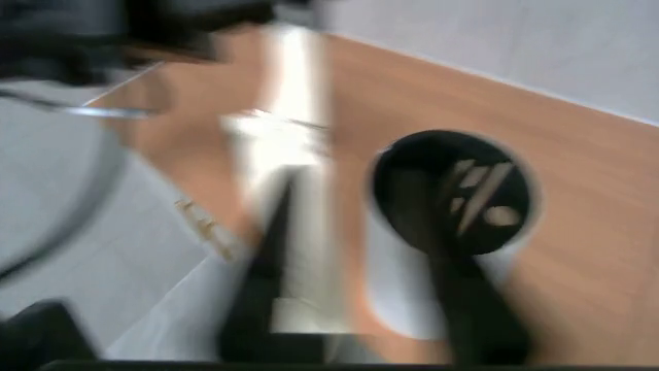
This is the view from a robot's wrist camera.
Prompt: How far does the spot at (x=368, y=303) lie from the point of view of this shot? [cm] Answer in JSON.
Response: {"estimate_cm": 42.2}

Prompt: The spot at (x=195, y=269) — depth? [cm] Answer in JSON.
Response: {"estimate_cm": 132.7}

Prompt: Estimate depth: the spot at (x=577, y=232). [cm] Answer in JSON.
Response: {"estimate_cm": 46.7}

Prompt: Not the pixel distance, the real one: how far is the spot at (x=429, y=107) from the spot at (x=368, y=303)? [cm] Answer in JSON.
Response: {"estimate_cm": 45.1}

Prompt: Give an estimate of the distance between the spot at (x=171, y=178) and the spot at (x=610, y=230). [cm] Answer in JSON.
Response: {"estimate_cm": 73.0}

Prompt: From this vantage point, how far off is the spot at (x=429, y=107)? [cm] Answer in JSON.
Response: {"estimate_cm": 70.4}

